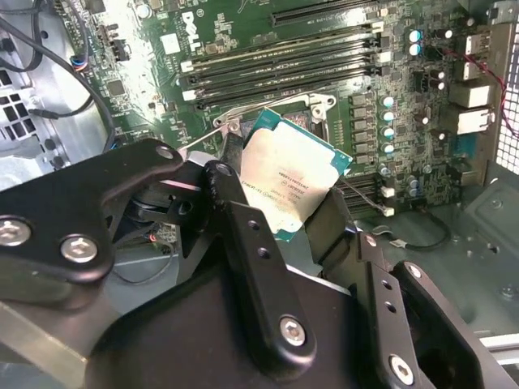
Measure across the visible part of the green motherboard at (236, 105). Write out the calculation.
Real span ~ 28.2 cm
Opposite edges: (109, 105), (445, 105)
Apparent span = 445 - 109 = 336 px
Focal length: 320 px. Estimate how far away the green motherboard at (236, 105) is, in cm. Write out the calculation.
Depth = focal length * real span / apparent span = 320 * 28.2 / 336 = 26.9 cm
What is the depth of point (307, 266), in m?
0.276
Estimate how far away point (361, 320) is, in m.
0.082
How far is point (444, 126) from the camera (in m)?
0.268
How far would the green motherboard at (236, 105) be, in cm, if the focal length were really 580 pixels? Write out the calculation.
Depth = focal length * real span / apparent span = 580 * 28.2 / 336 = 48.7 cm
